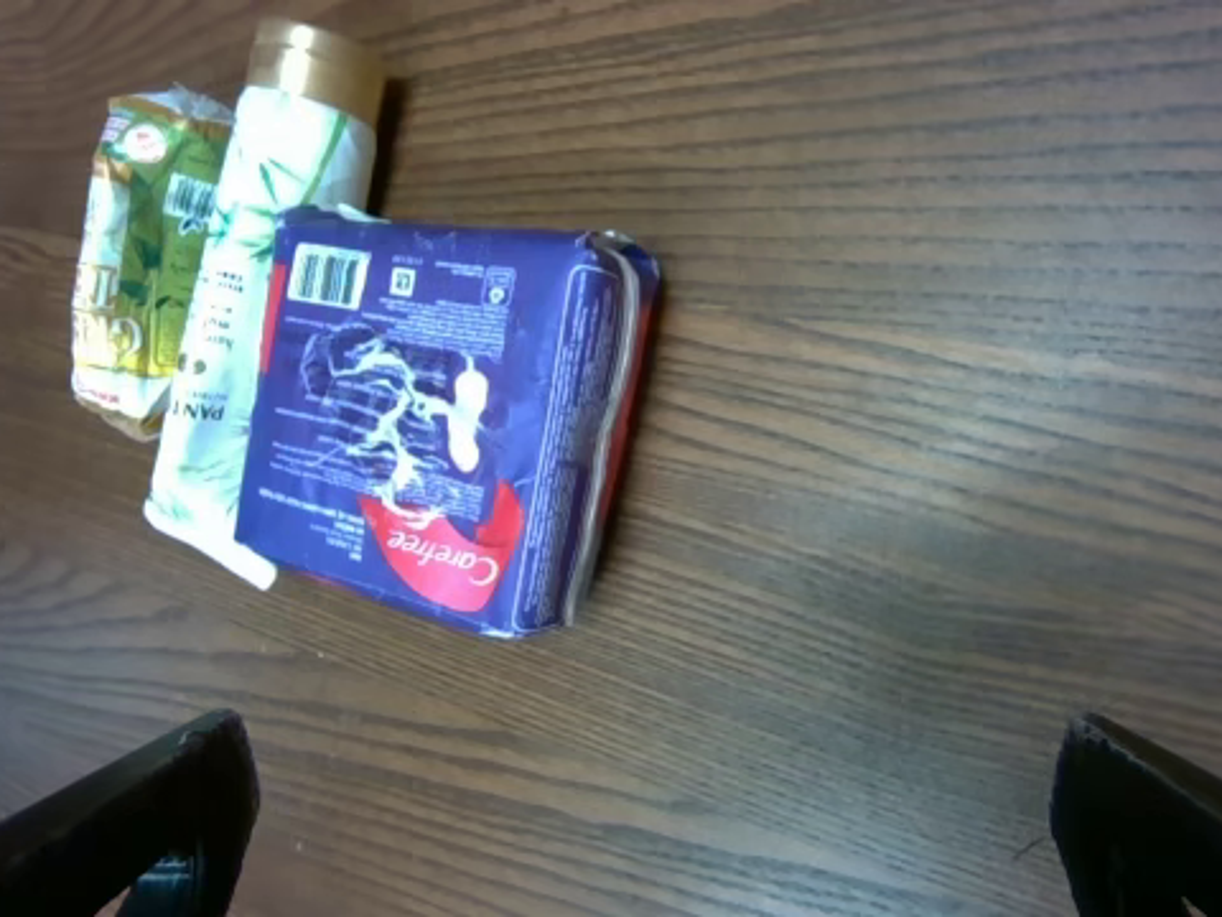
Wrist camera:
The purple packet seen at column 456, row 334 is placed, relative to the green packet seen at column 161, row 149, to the right in this shot.
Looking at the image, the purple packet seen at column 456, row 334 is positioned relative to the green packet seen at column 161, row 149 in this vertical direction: down.
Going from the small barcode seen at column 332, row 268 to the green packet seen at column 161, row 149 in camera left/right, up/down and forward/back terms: 85 millimetres to the left, 58 millimetres up and 50 millimetres forward.
